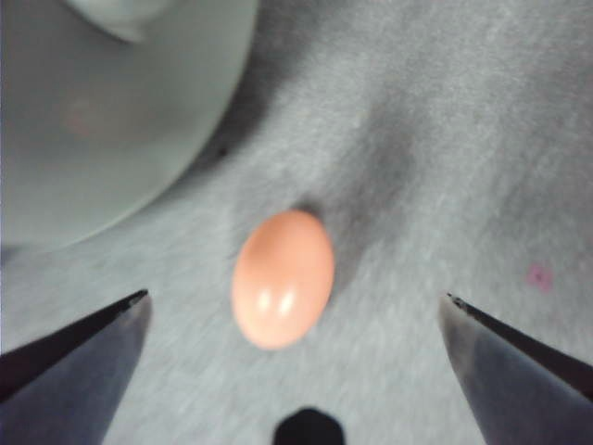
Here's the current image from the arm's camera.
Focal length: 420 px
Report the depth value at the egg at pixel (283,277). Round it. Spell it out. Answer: seventeen centimetres
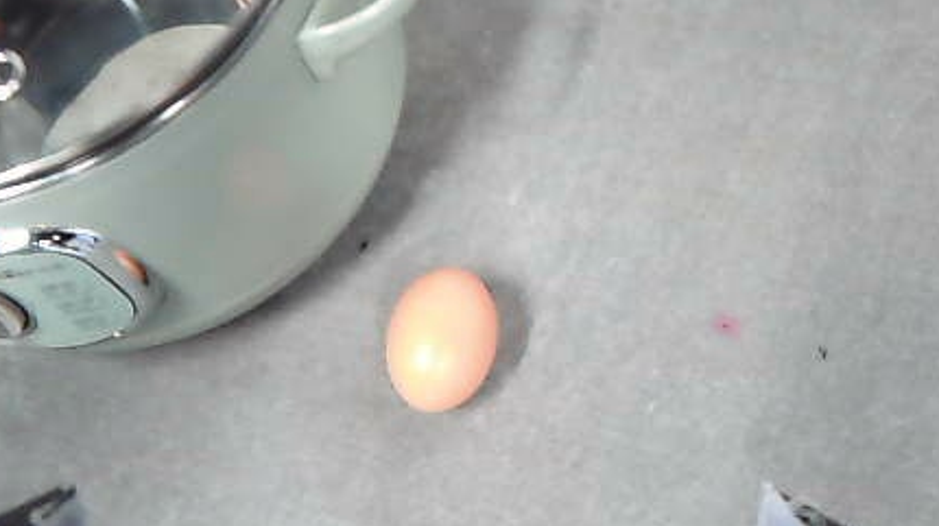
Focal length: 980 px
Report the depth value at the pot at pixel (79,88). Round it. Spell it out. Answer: forty-seven centimetres
